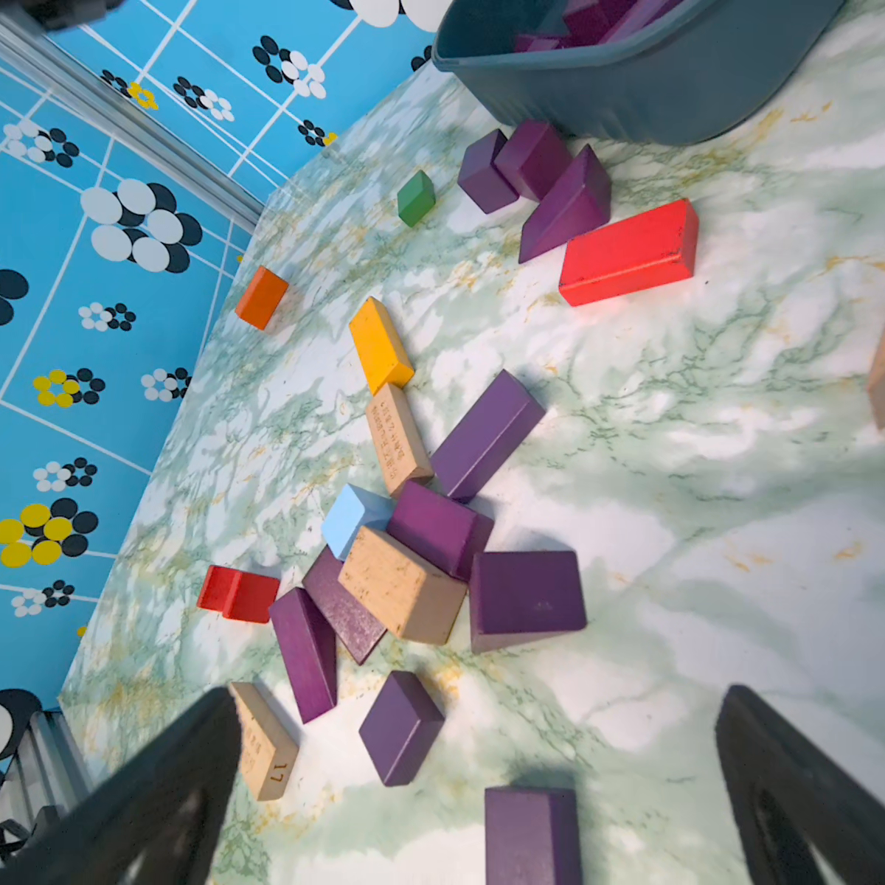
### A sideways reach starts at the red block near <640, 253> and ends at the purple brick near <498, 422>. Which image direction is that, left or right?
left

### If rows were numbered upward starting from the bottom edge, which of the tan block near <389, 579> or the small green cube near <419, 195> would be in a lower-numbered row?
the tan block

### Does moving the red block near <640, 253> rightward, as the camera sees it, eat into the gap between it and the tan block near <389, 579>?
no

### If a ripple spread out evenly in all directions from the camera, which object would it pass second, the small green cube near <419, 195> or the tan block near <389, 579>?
the small green cube

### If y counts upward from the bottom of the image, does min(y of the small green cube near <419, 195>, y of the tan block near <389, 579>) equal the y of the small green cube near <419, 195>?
no

